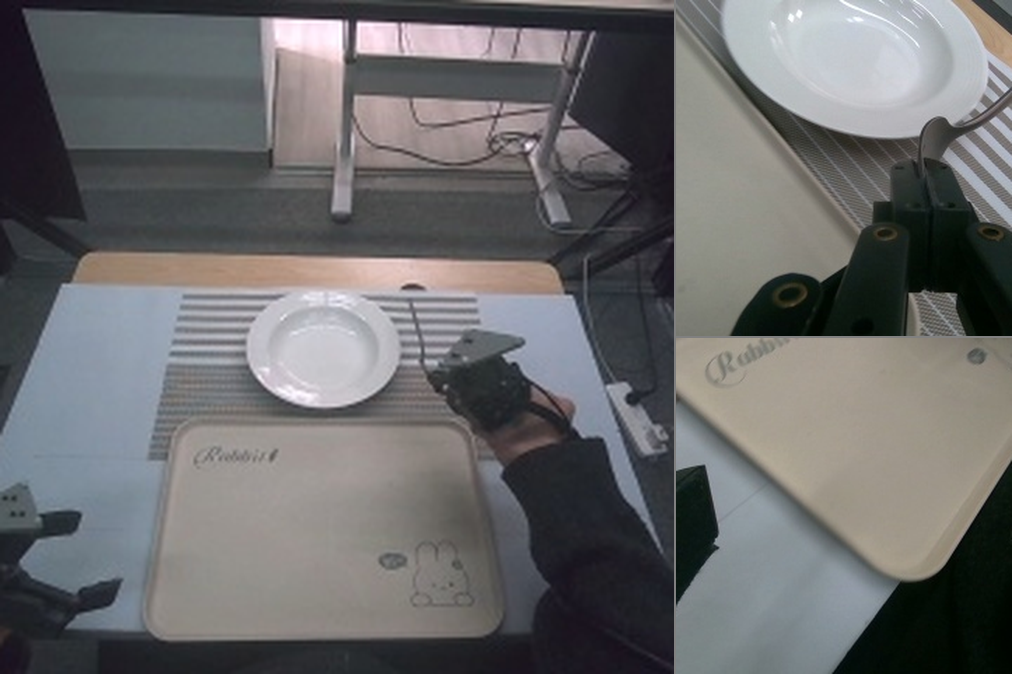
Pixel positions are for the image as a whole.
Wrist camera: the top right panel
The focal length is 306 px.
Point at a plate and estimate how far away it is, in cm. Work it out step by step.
Pixel: (852, 57)
Edges: (741, 69), (987, 69)
Span in the image = 987 − 741 = 246 px
Actual span ≈ 18.6 cm
Distance from the camera = focal length × actual span / span in the image = 306 × 18.6 / 246 = 23.1 cm
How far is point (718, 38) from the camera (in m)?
0.236
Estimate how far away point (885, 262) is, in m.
0.063
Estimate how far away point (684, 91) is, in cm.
20.4
